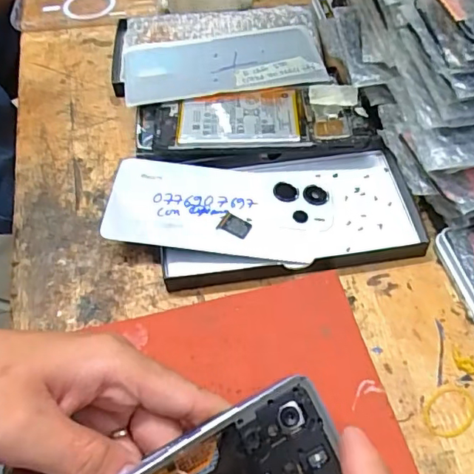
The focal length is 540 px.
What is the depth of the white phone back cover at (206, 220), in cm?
37.9
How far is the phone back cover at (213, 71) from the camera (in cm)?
46.3
